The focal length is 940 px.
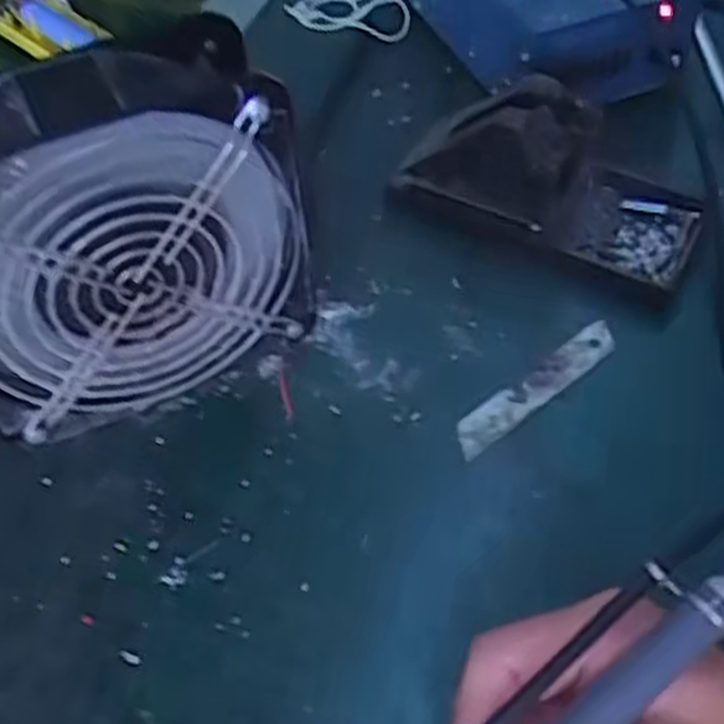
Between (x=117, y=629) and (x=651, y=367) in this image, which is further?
(x=651, y=367)

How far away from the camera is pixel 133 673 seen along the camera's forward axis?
351mm

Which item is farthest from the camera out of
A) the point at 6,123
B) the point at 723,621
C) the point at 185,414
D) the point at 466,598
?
the point at 185,414

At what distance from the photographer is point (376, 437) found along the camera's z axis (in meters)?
0.418

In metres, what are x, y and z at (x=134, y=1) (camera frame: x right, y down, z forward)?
(-0.169, -0.268, 0.698)

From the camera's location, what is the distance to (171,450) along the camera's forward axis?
412 mm

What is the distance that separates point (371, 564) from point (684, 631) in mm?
152

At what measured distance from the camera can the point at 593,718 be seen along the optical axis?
0.245 metres

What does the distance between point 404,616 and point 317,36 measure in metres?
0.380

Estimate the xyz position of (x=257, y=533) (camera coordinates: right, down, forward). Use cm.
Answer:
(-4.3, 7.0, 38.5)

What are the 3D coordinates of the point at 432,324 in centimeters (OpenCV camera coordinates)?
(3.4, -1.8, 45.5)

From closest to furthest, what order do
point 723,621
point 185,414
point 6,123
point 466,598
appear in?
point 723,621
point 6,123
point 466,598
point 185,414

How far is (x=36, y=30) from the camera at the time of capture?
60.4cm

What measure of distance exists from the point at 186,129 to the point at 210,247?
0.186 ft

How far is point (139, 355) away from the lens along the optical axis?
39.9 cm

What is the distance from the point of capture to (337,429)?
1.371 ft

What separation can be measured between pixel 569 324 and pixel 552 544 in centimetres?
11.9

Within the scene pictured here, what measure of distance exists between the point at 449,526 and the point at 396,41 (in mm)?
350

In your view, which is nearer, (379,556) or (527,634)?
(527,634)

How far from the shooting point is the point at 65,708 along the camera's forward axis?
34.3 centimetres

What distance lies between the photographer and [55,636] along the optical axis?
0.360 meters

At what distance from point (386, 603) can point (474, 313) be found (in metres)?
0.152

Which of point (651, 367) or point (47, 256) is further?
point (651, 367)
